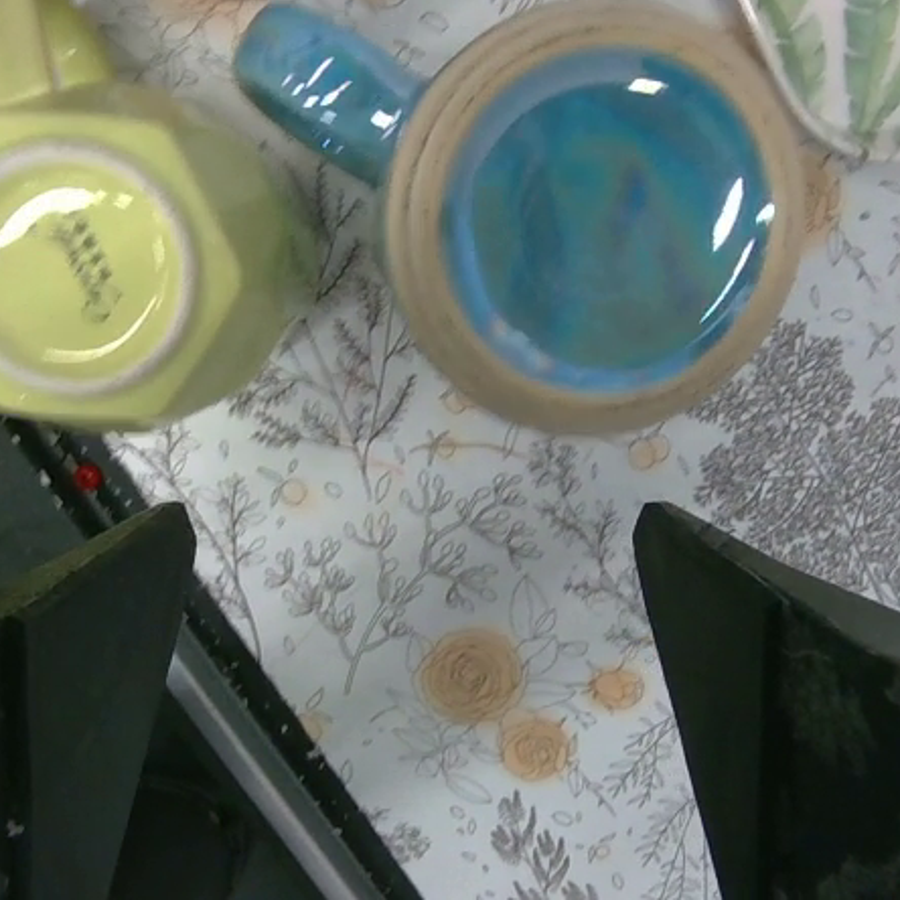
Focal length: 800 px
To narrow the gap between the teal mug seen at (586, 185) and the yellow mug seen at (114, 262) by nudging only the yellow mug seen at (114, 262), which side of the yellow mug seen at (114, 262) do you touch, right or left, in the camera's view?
left
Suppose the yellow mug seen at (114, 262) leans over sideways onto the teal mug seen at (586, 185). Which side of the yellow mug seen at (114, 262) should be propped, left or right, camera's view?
right
